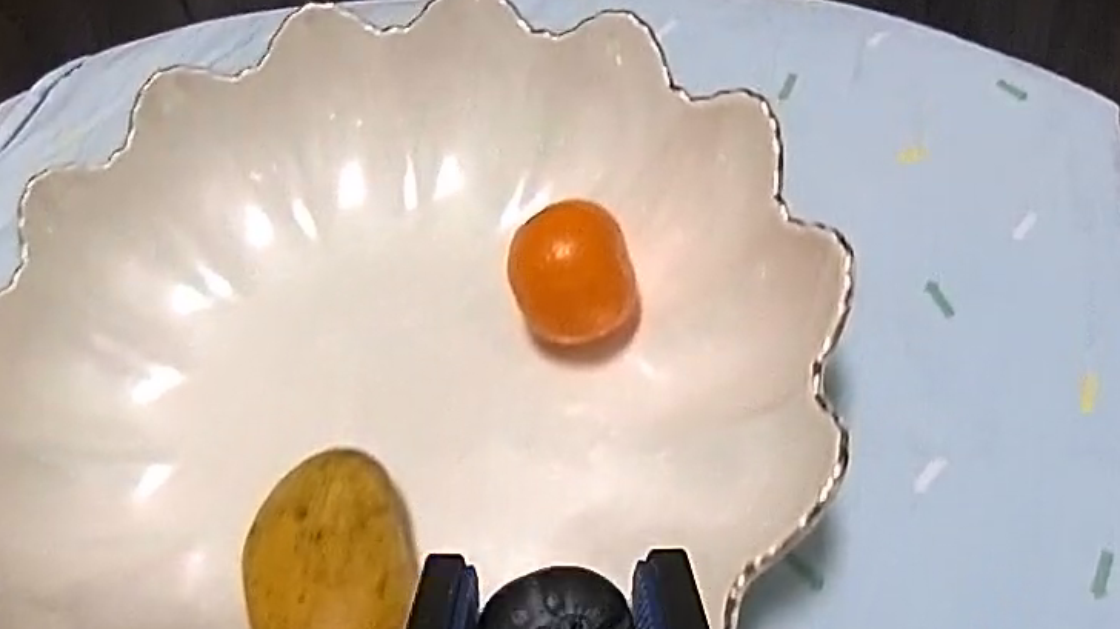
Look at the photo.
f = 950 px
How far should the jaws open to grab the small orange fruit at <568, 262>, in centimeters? 3.7
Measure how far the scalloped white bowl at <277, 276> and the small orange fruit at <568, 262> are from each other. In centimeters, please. 12.3
